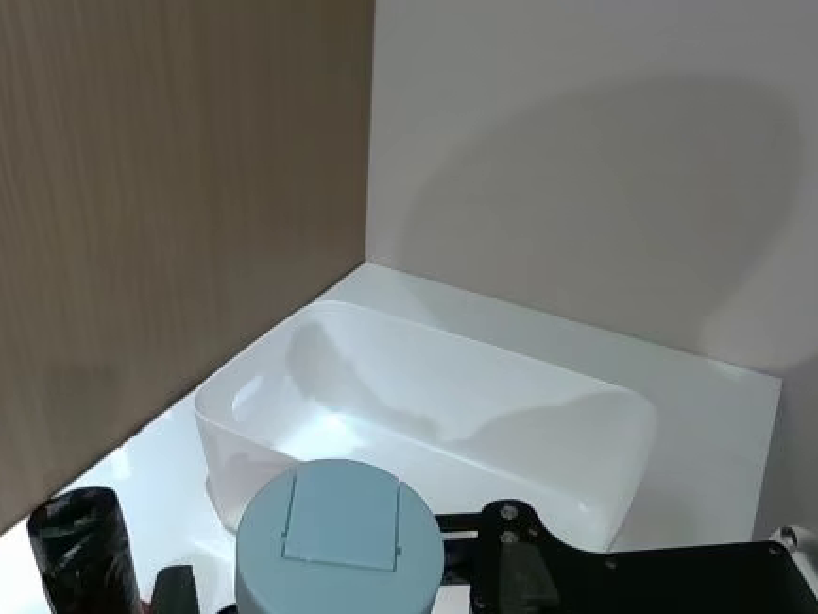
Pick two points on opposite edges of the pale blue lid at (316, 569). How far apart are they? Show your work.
True span ≈ 4.8 cm
Edges: (237, 569), (441, 569)
Apparent span = 441 − 237 = 204 px
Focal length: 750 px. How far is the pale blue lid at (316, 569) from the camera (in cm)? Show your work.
Depth = focal length × true span ÷ apparent span = 750 × 4.8 ÷ 204 = 17.6 cm
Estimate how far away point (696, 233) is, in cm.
73.4
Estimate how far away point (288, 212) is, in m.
0.797
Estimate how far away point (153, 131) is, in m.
0.597
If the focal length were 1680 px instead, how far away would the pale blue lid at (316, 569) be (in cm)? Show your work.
Depth = focal length × true span ÷ apparent span = 1680 × 4.8 ÷ 204 = 39.5 cm
